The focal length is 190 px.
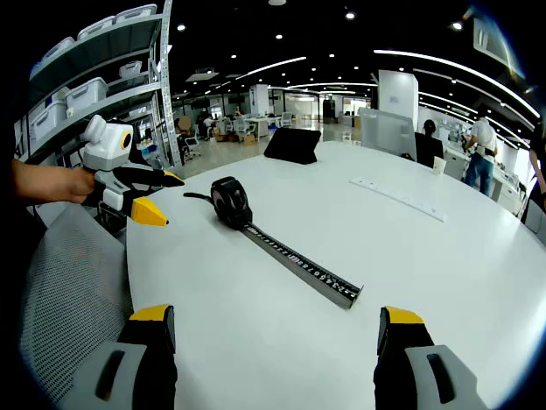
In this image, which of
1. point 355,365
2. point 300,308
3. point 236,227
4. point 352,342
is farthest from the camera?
point 236,227

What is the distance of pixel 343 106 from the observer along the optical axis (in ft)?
15.592

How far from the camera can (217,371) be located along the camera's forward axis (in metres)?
0.120

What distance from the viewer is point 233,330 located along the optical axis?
6.43 inches

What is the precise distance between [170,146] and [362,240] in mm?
1099

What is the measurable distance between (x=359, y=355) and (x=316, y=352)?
0.046 metres

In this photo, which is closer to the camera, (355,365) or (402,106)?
(355,365)

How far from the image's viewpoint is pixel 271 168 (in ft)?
2.019

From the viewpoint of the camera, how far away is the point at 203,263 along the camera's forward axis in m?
0.253

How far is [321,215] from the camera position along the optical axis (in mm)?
344

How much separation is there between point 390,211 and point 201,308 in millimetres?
396

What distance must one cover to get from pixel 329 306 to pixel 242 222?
0.204m

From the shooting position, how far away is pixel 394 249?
0.824 feet

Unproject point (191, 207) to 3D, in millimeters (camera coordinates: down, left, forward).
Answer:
(3, 200, 422)

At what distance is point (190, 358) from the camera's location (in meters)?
0.128

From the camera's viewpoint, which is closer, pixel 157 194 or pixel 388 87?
pixel 157 194

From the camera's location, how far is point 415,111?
2380 millimetres

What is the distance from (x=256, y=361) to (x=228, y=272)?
0.420 feet

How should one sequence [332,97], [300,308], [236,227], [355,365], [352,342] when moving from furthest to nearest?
[332,97] > [236,227] > [300,308] > [352,342] > [355,365]

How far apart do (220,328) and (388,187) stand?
1.692 feet

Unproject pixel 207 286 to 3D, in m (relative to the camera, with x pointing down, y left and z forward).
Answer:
(0.105, 0.087, 0.217)

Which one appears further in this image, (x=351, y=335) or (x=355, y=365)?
(x=351, y=335)

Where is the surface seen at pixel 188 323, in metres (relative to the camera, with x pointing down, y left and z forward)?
(0.136, 0.100, 0.166)
